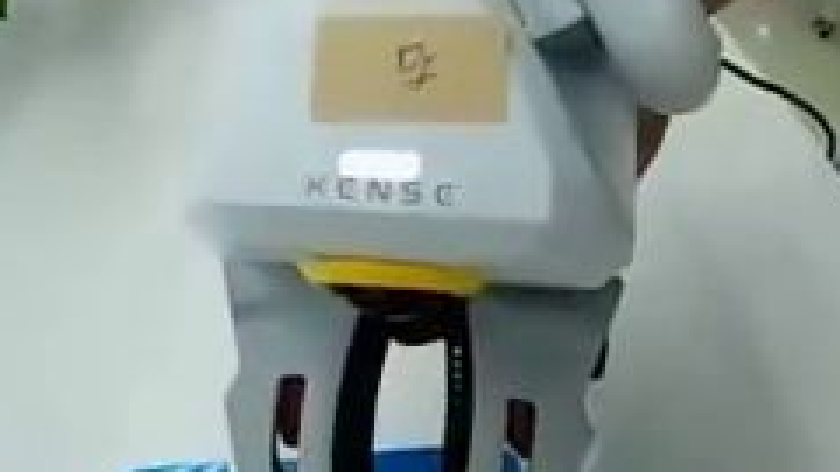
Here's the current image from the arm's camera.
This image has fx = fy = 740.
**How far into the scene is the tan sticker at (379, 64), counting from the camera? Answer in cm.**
About 9.1 centimetres.

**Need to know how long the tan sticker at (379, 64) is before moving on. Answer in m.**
About 0.025 metres.

